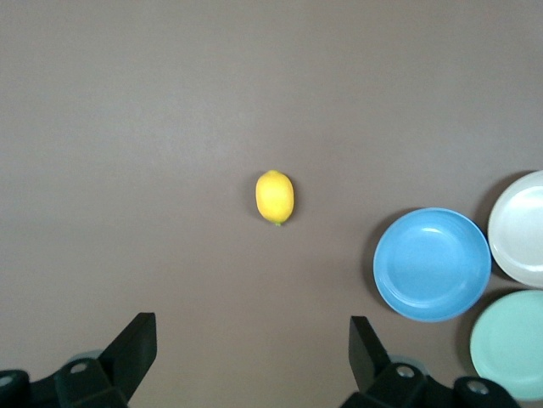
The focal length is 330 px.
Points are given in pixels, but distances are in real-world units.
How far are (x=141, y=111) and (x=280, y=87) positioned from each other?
249 mm

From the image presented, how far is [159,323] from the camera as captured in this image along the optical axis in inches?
24.36

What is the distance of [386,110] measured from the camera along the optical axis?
0.560 meters

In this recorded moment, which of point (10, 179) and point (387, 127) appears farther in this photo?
point (10, 179)

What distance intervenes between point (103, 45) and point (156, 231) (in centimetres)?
33.8

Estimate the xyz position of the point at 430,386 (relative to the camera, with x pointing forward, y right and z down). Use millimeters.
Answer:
(103, 49, 56)

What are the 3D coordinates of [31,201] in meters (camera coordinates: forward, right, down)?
(0.605, -0.450, -0.011)

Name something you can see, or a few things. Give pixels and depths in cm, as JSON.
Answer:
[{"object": "lemon", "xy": [275, 196], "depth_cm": 52.1}]

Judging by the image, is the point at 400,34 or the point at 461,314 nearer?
the point at 400,34

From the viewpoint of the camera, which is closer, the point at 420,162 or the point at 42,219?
the point at 420,162

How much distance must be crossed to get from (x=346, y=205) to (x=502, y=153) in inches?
10.99

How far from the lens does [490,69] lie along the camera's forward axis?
21.47 inches

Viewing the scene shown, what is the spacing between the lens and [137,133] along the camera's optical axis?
1.912ft

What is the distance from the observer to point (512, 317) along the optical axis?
0.578 m

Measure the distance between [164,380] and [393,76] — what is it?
69.7cm

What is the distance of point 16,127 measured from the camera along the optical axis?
23.29 inches

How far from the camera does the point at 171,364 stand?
626 millimetres

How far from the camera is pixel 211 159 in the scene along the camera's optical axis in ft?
1.910
